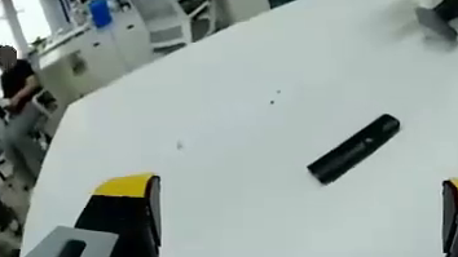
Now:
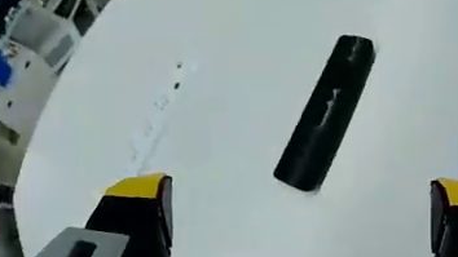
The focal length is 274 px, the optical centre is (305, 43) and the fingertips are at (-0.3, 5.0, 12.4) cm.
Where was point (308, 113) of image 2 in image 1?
[346, 144]
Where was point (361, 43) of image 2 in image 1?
[394, 121]
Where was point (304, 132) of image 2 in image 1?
[338, 152]
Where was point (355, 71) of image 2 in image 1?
[383, 134]
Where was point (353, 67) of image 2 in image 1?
[383, 132]
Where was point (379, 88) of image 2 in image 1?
[394, 151]
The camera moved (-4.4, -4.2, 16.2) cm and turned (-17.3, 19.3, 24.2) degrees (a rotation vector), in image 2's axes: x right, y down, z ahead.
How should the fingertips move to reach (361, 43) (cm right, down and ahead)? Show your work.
Same point in image 1: (394, 121)
Lens distortion: too large to triangulate
Depth: about 26.0 cm
Right of the camera = (x - centre x) * depth / focal length = (361 - 305) * 26.0 / 274 = 5.3 cm
Down from the camera = (y - centre y) * depth / focal length = (43 - 43) * 26.0 / 274 = 0.0 cm
From the fingertips = (right, down, depth) - fingertips = (5.3, 0.0, 26.0) - (-0.3, 5.0, 12.4) = (5.6, -5.0, 13.6) cm
Between the fingers? no
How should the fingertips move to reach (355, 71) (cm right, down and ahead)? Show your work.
Same point in image 1: (383, 134)
Lens distortion: too large to triangulate
Depth: about 25.0 cm
Right of the camera = (x - centre x) * depth / focal length = (355 - 305) * 25.0 / 274 = 4.6 cm
Down from the camera = (y - centre y) * depth / focal length = (71 - 43) * 25.0 / 274 = 2.6 cm
From the fingertips = (right, down, depth) - fingertips = (4.6, 2.6, 25.0) - (-0.3, 5.0, 12.4) = (4.9, -2.4, 12.6) cm
Between the fingers? no
